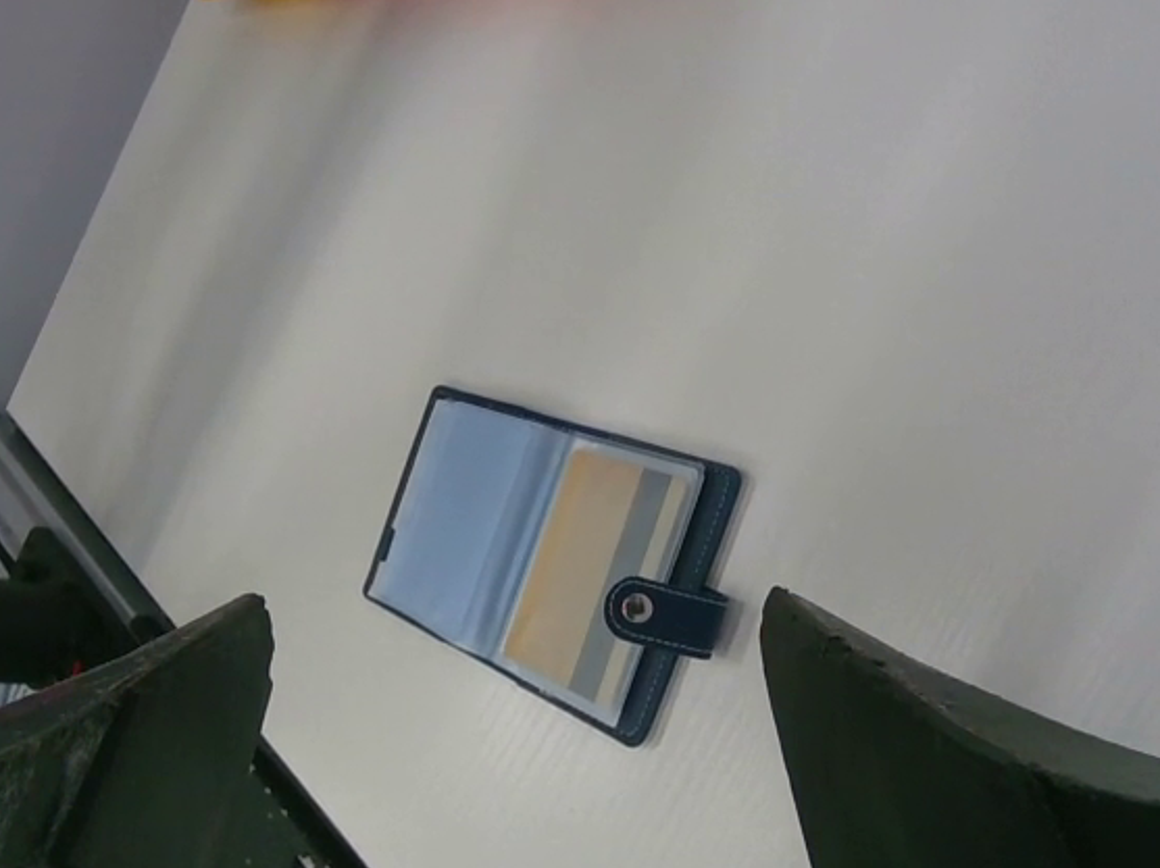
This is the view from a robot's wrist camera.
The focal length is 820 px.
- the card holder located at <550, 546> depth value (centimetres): 32
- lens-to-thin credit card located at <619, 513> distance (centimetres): 30
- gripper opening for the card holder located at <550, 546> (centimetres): 10
